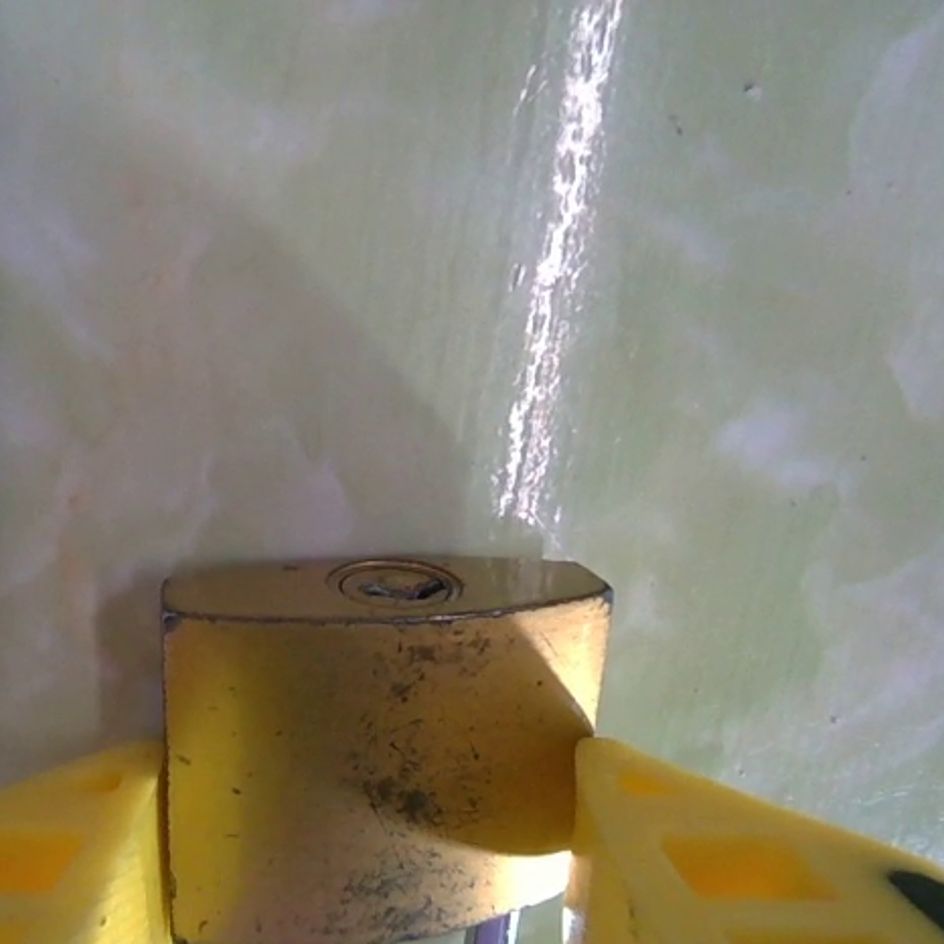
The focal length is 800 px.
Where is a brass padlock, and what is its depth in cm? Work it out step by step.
Position in the image: (377, 718)
Opposite edges: (170, 757), (573, 751)
Size in the image = sqrt((573 - 170)^2 + (757 - 751)^2) = 403 px
Physical size ≈ 4.3 cm
Distance = focal length * physical size / size in the image = 800 * 4.3 / 403 = 8.5 cm
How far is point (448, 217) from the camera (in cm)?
8.5
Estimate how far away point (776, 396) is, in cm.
9.8
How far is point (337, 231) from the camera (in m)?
0.083
